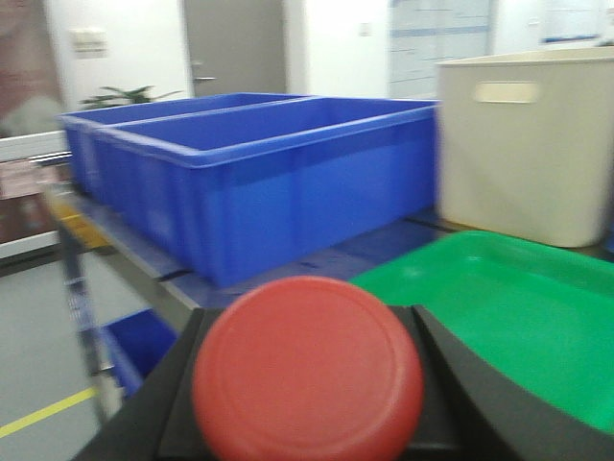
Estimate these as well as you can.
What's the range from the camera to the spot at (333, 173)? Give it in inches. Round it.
25 in
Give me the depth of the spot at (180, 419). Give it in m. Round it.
0.08 m
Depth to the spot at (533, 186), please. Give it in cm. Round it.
59 cm
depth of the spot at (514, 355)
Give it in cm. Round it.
40 cm
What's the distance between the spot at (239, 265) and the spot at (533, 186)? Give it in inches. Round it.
15 in
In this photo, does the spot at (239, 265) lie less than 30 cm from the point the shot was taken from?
nope
